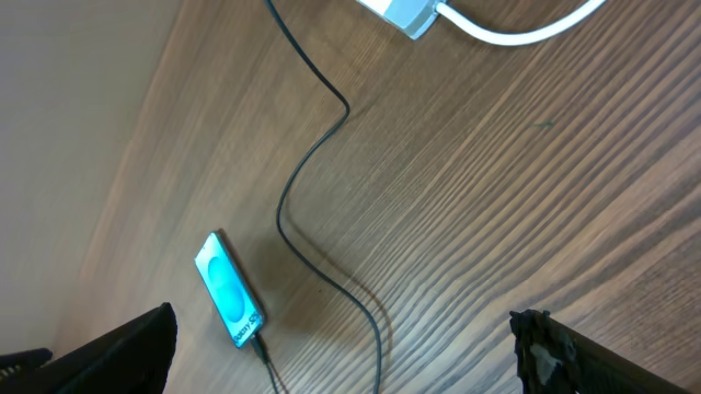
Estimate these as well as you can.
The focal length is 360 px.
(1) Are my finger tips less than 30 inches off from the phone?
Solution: Yes
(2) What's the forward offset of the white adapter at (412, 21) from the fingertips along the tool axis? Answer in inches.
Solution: 10.4
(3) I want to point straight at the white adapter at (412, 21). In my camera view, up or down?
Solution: up
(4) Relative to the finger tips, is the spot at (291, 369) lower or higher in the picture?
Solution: Lower
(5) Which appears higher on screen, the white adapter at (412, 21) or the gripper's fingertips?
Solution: The white adapter at (412, 21)
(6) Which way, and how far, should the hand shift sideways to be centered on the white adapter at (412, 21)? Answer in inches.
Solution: right 2.1
